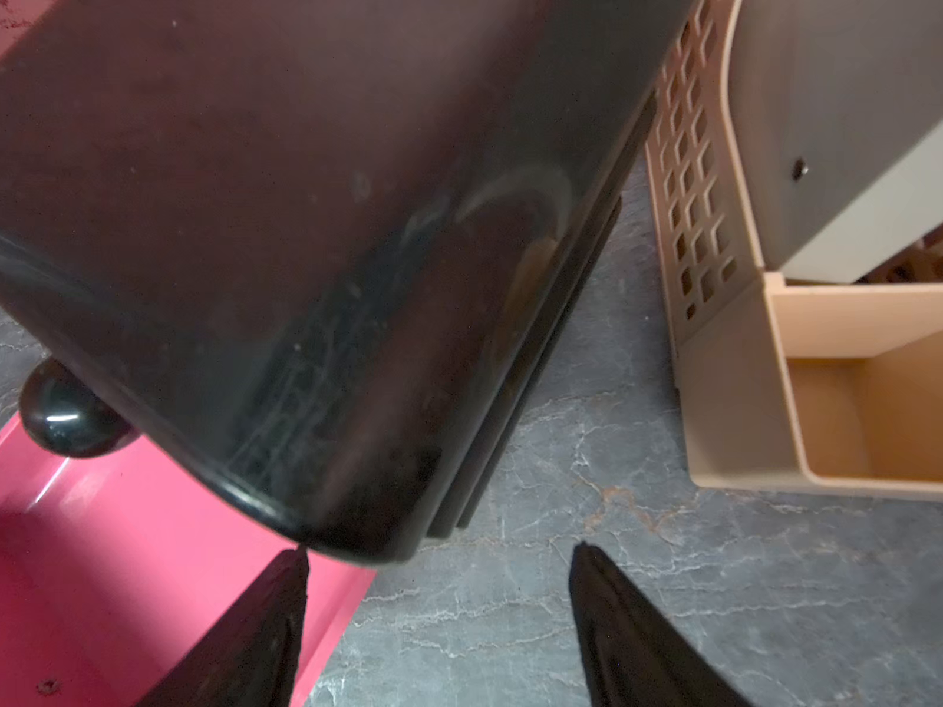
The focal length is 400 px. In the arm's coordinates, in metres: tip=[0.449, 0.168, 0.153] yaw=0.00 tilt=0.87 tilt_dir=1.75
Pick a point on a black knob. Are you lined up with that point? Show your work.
Black knob: at (72, 423)
Where the gripper would land if lowered vertically: (485, 544)
Offset right in the image ≈ -0.093 m
Offset up in the image ≈ 0.032 m
Image right, in the arm's axes = (cos(yaw), sin(yaw)) = (cos(0.00), sin(0.00)) = (1.000, 0.000)
Image up, in the arm's axes = (-sin(yaw), cos(yaw)) = (0.000, 1.000)
Move = offset right × image right + offset up × image up = -0.093 × (1.000, 0.000) + 0.032 × (0.000, 1.000) = (-0.093, 0.032) m
New position = tip + move = (0.449, 0.168) + (-0.093, 0.032) = (0.356, 0.200) m
Length of the move = √((-0.093)² + 0.032²) = 0.098 m
Lined up (within 0.02 m)? 0.098 ≥ 0.02, so no
